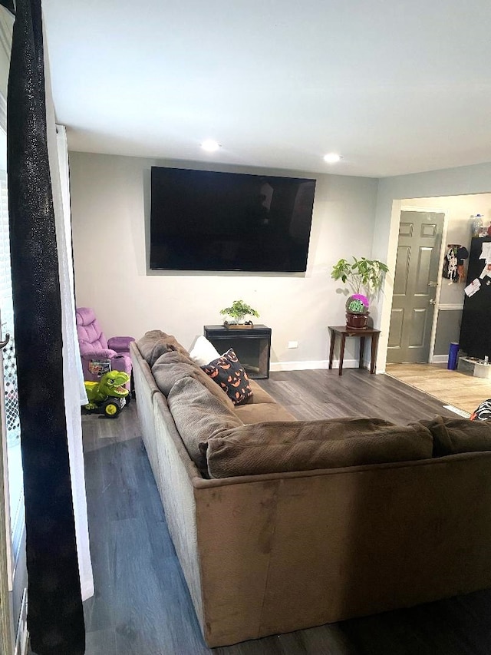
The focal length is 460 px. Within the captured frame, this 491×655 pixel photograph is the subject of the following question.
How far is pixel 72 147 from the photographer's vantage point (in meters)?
4.52

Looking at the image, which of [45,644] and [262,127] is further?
[262,127]

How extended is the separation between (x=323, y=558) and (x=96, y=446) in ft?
7.38

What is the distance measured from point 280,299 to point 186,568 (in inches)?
160

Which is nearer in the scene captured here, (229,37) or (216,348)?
(229,37)

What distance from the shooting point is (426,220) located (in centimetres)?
612

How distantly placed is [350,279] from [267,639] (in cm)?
465

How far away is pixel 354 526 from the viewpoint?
1811 millimetres

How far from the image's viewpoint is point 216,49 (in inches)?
77.3

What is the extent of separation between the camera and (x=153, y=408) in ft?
8.50

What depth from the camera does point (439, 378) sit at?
5.81 m

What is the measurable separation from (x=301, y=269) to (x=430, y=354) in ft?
7.81

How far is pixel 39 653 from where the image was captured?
1531 mm

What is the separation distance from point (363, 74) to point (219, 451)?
182 centimetres

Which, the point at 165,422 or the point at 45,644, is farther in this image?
the point at 165,422

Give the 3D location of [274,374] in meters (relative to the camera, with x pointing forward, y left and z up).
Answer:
(5.76, -0.36, -0.58)

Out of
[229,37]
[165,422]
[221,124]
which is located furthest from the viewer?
[221,124]

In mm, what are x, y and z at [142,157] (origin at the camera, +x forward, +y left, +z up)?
(4938, 1101, 1809)

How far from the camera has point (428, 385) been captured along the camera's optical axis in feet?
18.2

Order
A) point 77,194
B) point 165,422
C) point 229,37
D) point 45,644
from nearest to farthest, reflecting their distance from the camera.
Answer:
point 45,644 < point 229,37 < point 165,422 < point 77,194

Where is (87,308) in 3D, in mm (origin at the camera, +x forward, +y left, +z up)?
(4824, 1643, 200)

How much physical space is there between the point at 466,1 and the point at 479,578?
7.57 feet

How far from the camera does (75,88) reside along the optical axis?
2584 millimetres
